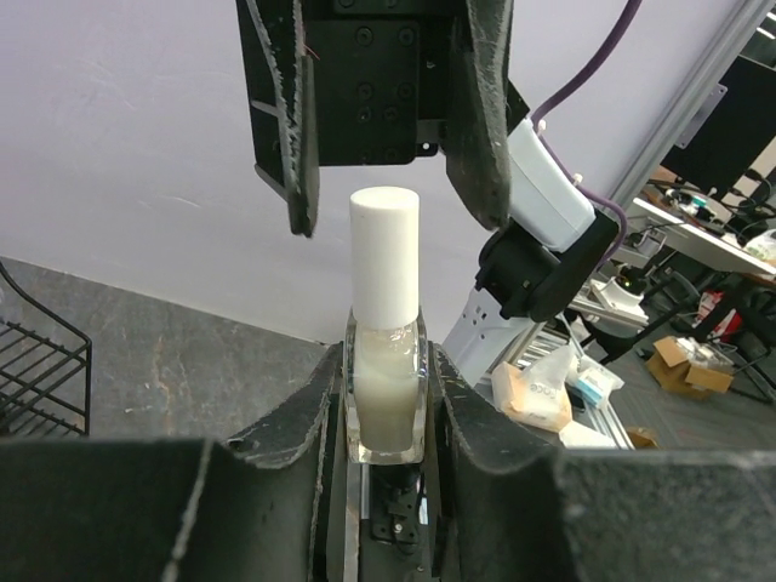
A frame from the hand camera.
Which way should the rack near <44, 372> slide to reach the farther side edge of the photo, right or left? Right.
If you rotated this photo by 180 degrees, would the bottle near <386, 351> be the higher of the two, compared with the white cap near <386, 211>? Yes.
If the camera had to face away from the rack near <44, 372>, which way would it rotate, right or left? Right.
